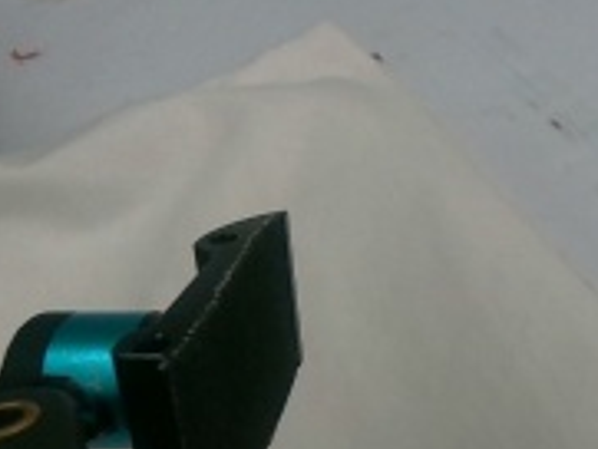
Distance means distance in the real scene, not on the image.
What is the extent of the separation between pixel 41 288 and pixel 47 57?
11.8cm

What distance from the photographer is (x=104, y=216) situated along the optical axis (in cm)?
23.9

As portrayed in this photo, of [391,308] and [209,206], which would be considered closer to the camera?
[391,308]

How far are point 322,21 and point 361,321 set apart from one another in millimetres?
143

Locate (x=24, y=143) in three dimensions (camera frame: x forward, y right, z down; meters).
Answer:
(0.275, -0.091, -0.027)

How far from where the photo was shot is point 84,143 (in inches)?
9.87

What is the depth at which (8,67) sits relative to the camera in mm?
307

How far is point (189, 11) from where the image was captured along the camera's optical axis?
0.31 metres

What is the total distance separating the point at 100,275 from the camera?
228 millimetres

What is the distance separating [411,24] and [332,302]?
5.14 inches

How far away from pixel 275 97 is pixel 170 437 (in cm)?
20.2

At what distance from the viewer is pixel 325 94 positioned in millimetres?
264

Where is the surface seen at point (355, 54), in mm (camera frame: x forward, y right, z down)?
(276, 22, -64)

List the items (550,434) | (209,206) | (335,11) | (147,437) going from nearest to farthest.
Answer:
(147,437)
(550,434)
(209,206)
(335,11)

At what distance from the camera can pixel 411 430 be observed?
0.572 ft

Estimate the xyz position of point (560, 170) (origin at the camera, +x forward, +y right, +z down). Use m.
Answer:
(0.221, 0.083, -0.018)

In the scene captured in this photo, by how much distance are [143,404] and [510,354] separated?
12.8 cm

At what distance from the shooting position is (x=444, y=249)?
8.23 inches

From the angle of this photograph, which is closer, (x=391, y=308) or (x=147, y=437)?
(x=147, y=437)

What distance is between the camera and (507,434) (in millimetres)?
167

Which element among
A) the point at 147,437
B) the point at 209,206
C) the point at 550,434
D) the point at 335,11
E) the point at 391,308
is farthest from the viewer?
the point at 335,11

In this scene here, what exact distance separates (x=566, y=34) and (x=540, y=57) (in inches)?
0.71

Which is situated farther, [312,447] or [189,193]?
[189,193]
